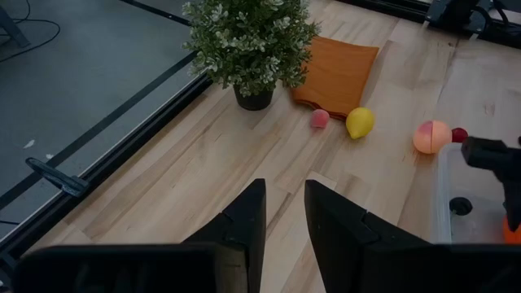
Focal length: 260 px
(1) Camera's view: is rightward or leftward the way to push the potted plant so it ends up touching the lemon?
Solution: Rightward.
(2) Scanning the image from left to right, would you reach the lemon after or before the gripper?
Solution: After.
(3) If the image is covered over from the top downward, is the lemon hidden before the potted plant?
Solution: No.
